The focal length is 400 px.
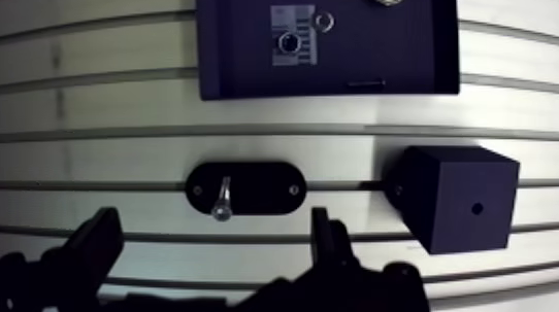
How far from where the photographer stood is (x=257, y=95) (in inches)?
12.31

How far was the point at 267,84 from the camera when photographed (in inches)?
12.63

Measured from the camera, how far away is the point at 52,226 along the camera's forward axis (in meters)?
0.349

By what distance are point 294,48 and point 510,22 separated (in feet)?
0.693

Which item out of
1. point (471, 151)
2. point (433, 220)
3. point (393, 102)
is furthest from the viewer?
point (393, 102)

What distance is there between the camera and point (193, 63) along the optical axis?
12.73 inches

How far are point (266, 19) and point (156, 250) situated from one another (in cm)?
23.3

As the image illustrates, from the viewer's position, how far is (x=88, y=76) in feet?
1.076

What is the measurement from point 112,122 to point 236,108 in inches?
4.46

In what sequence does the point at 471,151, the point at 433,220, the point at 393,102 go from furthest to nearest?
the point at 393,102 → the point at 471,151 → the point at 433,220

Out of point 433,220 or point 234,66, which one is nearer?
point 433,220

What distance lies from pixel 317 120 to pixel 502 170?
0.522 ft

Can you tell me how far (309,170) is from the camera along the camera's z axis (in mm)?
342

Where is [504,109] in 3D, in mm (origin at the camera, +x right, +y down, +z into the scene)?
(215, -46, 332)

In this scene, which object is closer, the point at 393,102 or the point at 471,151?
the point at 471,151

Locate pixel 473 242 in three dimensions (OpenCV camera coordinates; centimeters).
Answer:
(15.5, 6.8, 28.2)

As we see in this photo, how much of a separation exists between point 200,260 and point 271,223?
77 millimetres

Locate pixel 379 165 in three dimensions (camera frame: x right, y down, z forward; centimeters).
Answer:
(8.8, 0.8, 34.2)

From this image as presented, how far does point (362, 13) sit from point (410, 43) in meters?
0.049

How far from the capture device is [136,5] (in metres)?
0.312

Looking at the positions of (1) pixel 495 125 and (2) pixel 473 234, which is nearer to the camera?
(2) pixel 473 234

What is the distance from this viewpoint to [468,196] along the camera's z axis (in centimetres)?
27.5

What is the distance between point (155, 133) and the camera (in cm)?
34.0
